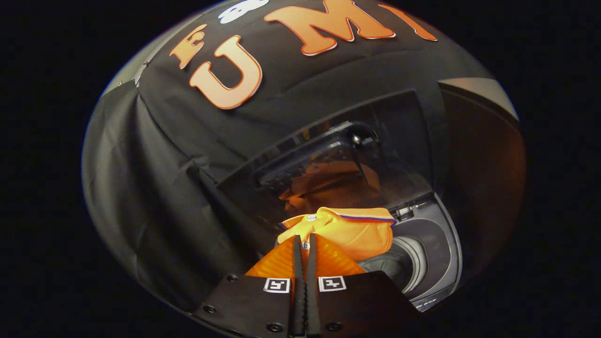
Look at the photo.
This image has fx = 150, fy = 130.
Report the depth value at the orange polo shirt at (350, 230). Tell me briefly.
Answer:
Estimated at 13.1 cm.
In this picture, how far from the camera is the spot at (279, 271)? Tell me briefly.
Answer:
The depth is 7.8 cm.
please estimate depth for the spot at (178, 200)
Tell me briefly.
Answer:
Looks like 50.6 cm.
Need to know if the spot at (260, 231) is further from the camera than the spot at (192, 108). Reply YES or NO.
Answer:
YES
Straight-line distance, the orange polo shirt at (350, 230) to the spot at (234, 99)? Tell me briefly.
Answer:
My estimate is 58.3 cm.
How much distance separates the camera from the spot at (294, 80)? Tell me briefly.
Answer:
Approximately 40.1 cm.
camera to the spot at (234, 99) distance pls
Tell me briefly.
Answer:
45.8 cm, roughly.
